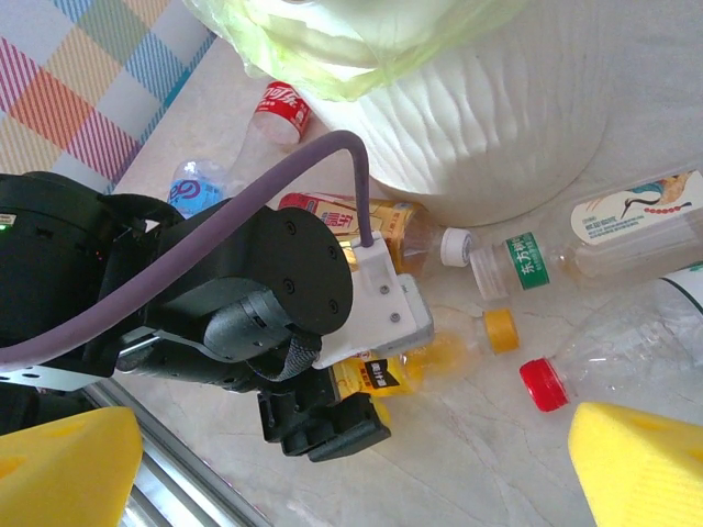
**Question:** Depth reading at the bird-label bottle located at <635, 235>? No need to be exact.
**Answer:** about 11in

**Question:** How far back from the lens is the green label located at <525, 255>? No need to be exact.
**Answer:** about 12in

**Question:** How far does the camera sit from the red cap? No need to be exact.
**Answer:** about 11in

